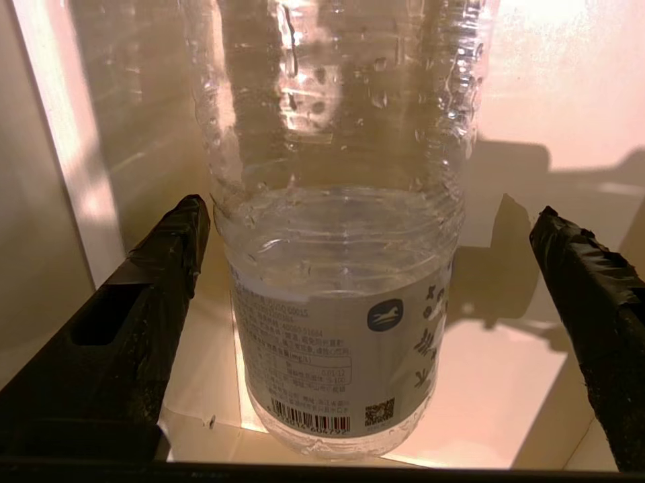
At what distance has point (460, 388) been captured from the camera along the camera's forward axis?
21.3 centimetres

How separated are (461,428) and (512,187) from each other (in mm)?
142

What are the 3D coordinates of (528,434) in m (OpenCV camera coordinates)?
(0.106, 0.099, 0.216)

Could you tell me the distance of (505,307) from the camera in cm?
18.1

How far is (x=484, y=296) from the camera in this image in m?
0.18

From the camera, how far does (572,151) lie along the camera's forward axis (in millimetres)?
142

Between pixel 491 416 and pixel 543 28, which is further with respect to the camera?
pixel 491 416

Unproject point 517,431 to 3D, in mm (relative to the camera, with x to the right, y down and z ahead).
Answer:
(101, 99, 218)

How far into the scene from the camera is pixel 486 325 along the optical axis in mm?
189

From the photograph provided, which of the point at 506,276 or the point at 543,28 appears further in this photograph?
the point at 506,276

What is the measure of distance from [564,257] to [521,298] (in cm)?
6.9

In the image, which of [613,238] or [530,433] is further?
[530,433]

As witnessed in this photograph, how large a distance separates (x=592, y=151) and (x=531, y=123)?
0.88 inches

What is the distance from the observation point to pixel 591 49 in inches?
4.95

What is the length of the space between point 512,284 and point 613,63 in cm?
8.7

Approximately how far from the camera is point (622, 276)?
97 mm

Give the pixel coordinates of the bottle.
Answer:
(337, 133)

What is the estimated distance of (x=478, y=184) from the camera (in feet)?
0.51
